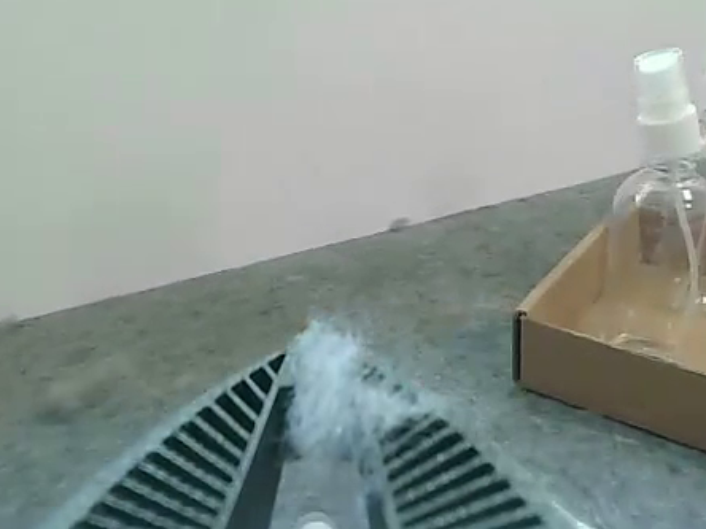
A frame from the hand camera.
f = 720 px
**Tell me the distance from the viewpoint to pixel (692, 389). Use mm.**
286 mm, roughly.

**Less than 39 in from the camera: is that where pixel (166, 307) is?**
yep

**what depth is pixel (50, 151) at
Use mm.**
413 mm from the camera.

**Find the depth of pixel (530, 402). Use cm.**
I'd say 33.4 cm.

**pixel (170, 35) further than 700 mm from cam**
nope

